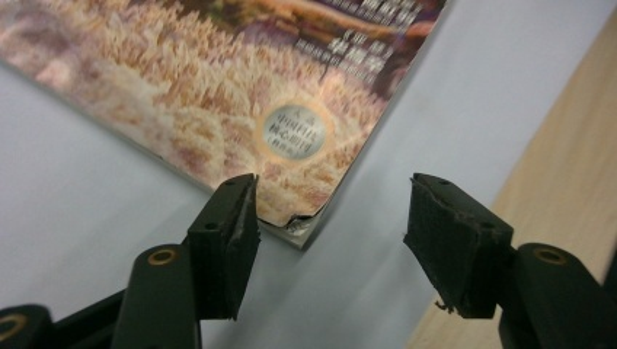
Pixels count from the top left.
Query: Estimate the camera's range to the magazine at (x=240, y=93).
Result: 0.125 m or so.
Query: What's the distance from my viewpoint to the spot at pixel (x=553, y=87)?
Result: It's about 0.155 m away.
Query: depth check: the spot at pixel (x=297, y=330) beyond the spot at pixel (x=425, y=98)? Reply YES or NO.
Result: NO
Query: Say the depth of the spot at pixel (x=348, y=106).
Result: Estimated at 0.129 m.
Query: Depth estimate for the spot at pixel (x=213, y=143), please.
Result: Depth: 0.117 m.
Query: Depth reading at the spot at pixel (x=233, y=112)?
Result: 0.122 m.
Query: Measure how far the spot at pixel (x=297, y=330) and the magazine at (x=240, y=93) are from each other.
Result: Just about 0.089 m.
